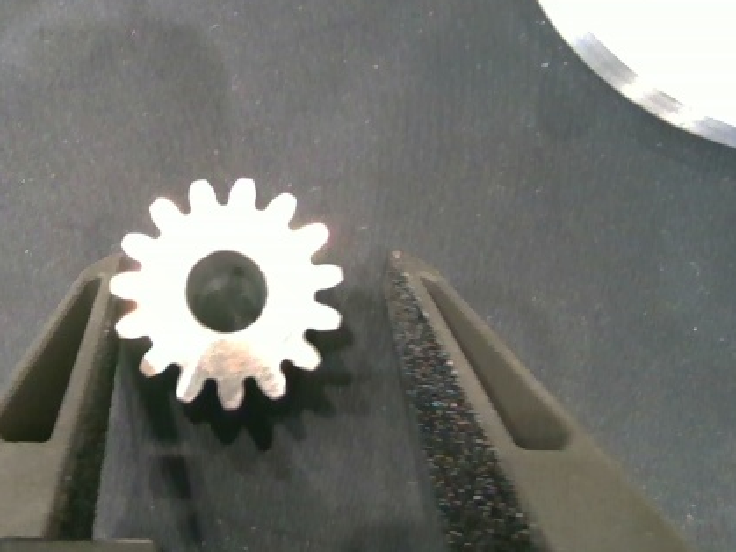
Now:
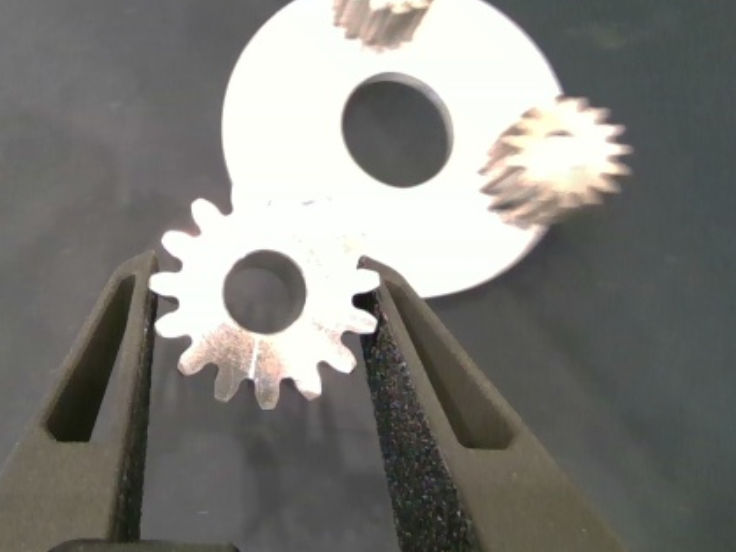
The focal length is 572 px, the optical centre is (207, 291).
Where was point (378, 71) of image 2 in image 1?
out of view
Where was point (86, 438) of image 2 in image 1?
on the gripper
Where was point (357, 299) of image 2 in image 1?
on the gripper
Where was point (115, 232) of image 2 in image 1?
[290, 9]
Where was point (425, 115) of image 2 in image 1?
out of view
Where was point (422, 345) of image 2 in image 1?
on the gripper
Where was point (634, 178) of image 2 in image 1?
out of view
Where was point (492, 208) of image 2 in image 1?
out of view
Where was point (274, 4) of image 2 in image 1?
out of view
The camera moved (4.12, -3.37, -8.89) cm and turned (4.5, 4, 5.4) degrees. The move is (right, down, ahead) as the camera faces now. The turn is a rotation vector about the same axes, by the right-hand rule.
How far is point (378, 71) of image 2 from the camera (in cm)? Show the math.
Same point in image 1: out of view, so can't triangulate
Depth by eye ≈ 23.6 cm
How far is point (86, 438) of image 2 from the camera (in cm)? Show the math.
Same point in image 1: it moves with the camera, so can't triangulate
Depth by eye ≈ 8.7 cm
